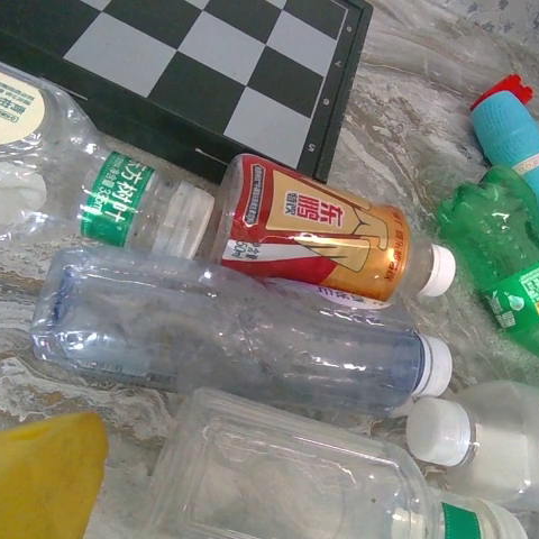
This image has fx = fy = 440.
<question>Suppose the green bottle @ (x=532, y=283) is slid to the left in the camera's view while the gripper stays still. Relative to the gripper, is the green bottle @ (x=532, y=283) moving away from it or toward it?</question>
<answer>toward it</answer>
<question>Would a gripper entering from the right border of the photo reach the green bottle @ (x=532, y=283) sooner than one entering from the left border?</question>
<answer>yes</answer>
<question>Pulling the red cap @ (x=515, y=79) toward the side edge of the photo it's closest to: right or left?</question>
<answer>right</answer>
